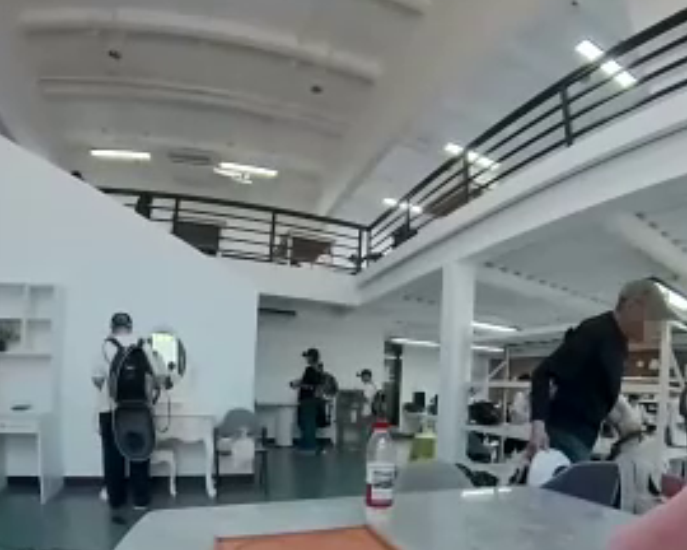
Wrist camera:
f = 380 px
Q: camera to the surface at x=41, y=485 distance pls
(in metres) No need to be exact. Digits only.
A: 2.4
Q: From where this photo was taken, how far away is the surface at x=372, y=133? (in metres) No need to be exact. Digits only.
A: 6.7
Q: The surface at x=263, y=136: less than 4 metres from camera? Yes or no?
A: no
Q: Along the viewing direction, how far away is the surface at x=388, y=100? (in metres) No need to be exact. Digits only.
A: 6.4
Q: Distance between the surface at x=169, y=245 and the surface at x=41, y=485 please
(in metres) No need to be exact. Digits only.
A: 2.5
